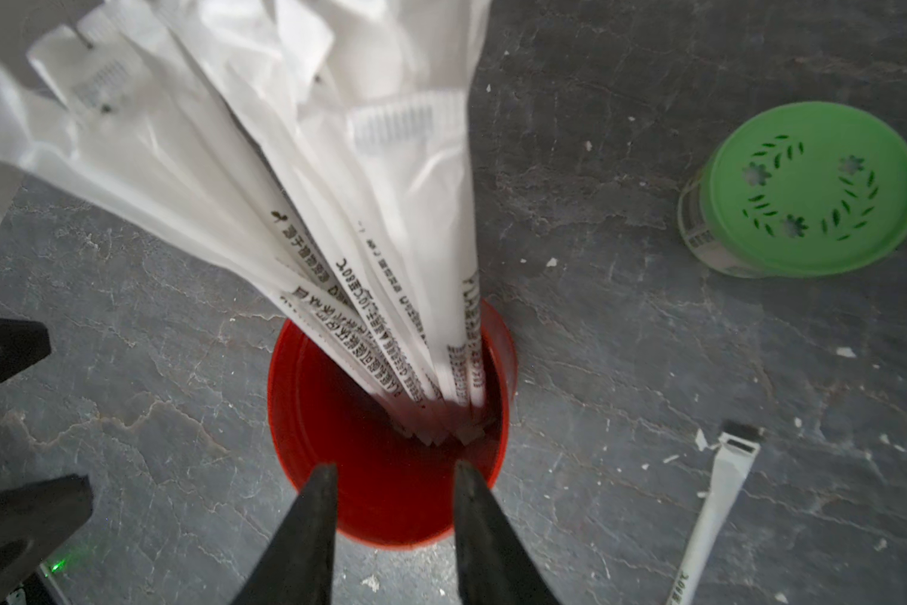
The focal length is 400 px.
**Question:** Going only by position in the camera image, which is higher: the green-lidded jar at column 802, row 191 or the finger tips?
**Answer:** the green-lidded jar at column 802, row 191

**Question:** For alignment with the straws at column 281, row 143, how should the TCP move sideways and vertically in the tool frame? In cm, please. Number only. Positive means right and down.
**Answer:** (-2.2, -7.2)

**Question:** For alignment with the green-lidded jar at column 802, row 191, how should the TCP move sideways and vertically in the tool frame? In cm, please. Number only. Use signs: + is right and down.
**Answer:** (16.5, -3.6)

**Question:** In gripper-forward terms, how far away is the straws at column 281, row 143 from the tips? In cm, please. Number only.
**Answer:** 1.0

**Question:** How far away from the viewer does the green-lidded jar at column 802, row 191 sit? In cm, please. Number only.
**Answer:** 16.5

